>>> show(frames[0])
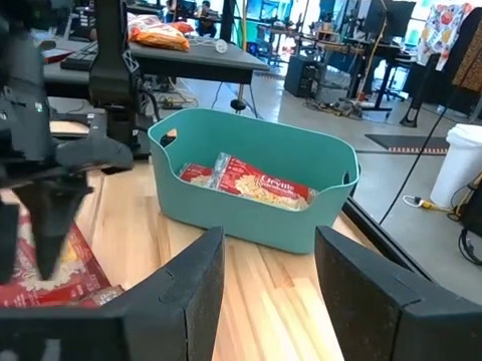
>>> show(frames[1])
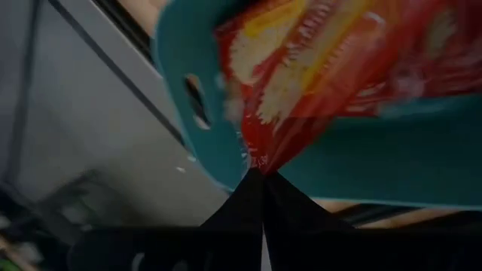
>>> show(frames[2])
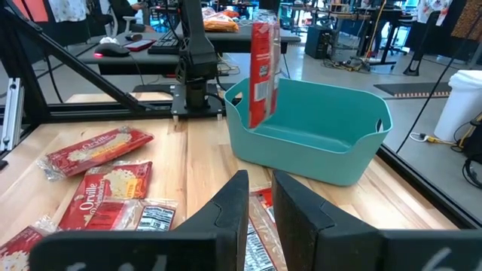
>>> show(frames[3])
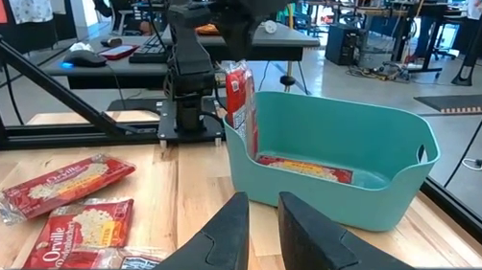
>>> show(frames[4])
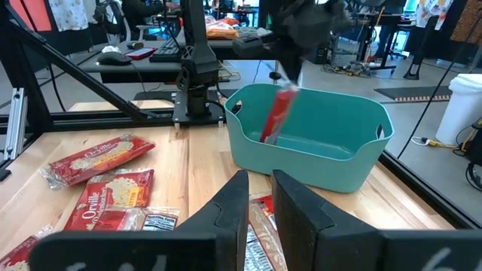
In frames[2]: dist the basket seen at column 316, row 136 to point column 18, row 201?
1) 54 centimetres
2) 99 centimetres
1
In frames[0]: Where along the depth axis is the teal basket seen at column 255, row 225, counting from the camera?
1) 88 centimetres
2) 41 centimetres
2
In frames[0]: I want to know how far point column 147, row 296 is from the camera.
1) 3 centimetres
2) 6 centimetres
2
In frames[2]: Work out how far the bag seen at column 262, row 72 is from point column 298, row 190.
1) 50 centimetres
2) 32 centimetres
2
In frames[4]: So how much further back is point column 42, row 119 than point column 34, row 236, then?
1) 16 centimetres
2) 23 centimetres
2
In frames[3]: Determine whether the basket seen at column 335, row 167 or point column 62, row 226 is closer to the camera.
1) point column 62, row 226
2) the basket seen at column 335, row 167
1
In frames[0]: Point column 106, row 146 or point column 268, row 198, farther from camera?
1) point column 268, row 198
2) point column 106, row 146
1
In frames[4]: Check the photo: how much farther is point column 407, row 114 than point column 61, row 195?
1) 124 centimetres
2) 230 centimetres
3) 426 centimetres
2
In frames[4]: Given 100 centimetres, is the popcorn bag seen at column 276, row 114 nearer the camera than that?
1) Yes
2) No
1
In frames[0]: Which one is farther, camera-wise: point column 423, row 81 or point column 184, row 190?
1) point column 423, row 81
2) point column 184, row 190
1
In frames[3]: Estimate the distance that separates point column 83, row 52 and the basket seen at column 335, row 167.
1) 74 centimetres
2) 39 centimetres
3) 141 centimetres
1
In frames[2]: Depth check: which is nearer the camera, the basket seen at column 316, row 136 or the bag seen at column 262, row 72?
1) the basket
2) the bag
2
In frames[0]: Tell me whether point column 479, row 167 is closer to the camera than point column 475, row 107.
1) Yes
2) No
1
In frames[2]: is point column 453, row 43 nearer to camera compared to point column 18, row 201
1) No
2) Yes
1
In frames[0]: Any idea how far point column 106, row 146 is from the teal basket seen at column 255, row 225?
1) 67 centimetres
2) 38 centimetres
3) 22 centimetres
3
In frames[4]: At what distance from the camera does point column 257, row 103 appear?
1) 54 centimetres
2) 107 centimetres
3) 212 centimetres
1
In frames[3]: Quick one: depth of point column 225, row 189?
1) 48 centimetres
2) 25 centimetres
1
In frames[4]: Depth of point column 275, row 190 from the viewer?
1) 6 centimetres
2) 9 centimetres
2
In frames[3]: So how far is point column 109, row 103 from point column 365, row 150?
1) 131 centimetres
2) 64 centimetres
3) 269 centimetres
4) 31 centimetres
2
